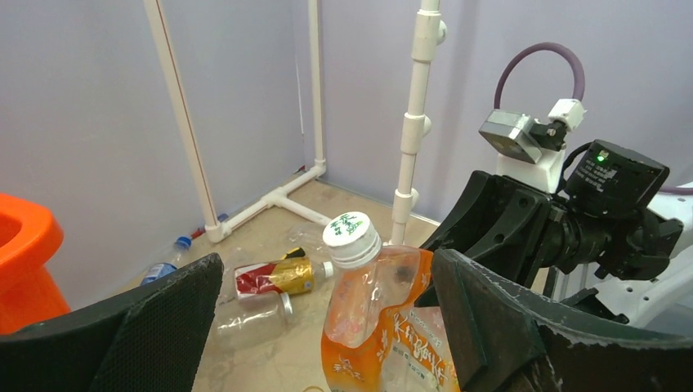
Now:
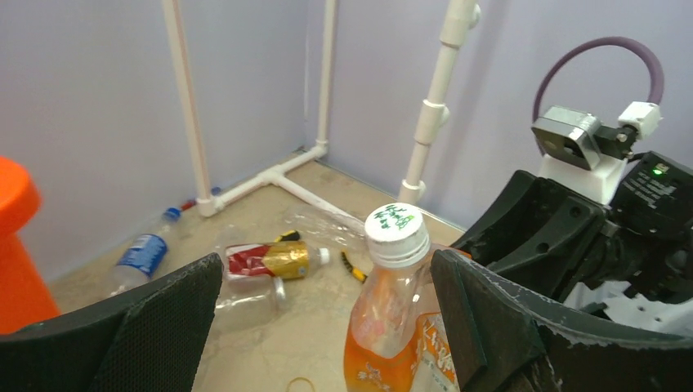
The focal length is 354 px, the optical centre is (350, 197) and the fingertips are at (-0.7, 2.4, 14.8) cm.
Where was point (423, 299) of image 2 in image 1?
[386, 294]
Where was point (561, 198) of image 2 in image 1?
[512, 192]
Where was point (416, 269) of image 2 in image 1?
[373, 267]
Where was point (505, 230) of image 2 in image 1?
[469, 227]
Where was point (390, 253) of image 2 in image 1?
[344, 255]
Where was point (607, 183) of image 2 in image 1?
[551, 173]
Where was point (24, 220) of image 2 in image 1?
[50, 253]
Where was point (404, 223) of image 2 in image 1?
[353, 228]
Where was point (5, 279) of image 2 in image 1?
[39, 304]
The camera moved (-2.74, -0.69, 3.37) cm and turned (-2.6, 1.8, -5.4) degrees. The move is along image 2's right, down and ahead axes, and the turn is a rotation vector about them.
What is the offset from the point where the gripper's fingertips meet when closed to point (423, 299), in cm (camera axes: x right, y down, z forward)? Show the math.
Match in image 1: (386, 294)
Lens distortion: small
Without the rotation = (386, 294) rotated by (2.6, -1.8, 5.4) degrees = (366, 279)
Parallax in x = 366 - 423 = -57 px
Pixels from centre = 366 - 350 = 16 px
Depth = (focal length * move right - pixels from centre * move ahead) / parallax = (354 * (-2.74) - 16 * 3.37) / (-57) = (-969.96 - 53.92) / (-57) = -1023.88 / (-57) = 18.0 cm
Right of the camera = (x - centre x) * depth / focal length = (423 - 350) * 18.0 / 354 = 3.7 cm
Down from the camera = (y - centre y) * depth / focal length = (299 - 197) * 18.0 / 354 = 5.2 cm
From the fingertips = (right, down, depth) - fingertips = (3.7, 5.2, 18.0) - (-0.7, 2.4, 14.8) = (4.4, 2.8, 3.2) cm
If I closed now, would that point be between the fingertips? no
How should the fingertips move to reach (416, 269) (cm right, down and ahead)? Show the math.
Match in image 1: (373, 267)
Lens distortion: small
Without the rotation = (373, 267) rotated by (2.6, -1.8, 5.4) degrees = (356, 252)
Parallax in x = 356 - 416 = -60 px
Pixels from centre = 356 - 350 = 6 px
Depth = (focal length * move right - pixels from centre * move ahead) / parallax = (354 * (-2.74) - 6 * 3.37) / (-60) = (-969.96 - 20.22) / (-60) = -990.18 / (-60) = 16.5 cm
Right of the camera = (x - centre x) * depth / focal length = (416 - 350) * 16.5 / 354 = 3.1 cm
Down from the camera = (y - centre y) * depth / focal length = (269 - 197) * 16.5 / 354 = 3.4 cm
From the fingertips = (right, down, depth) - fingertips = (3.1, 3.4, 16.5) - (-0.7, 2.4, 14.8) = (3.8, 1.0, 1.7) cm
If I closed now, would that point be between the fingertips? no
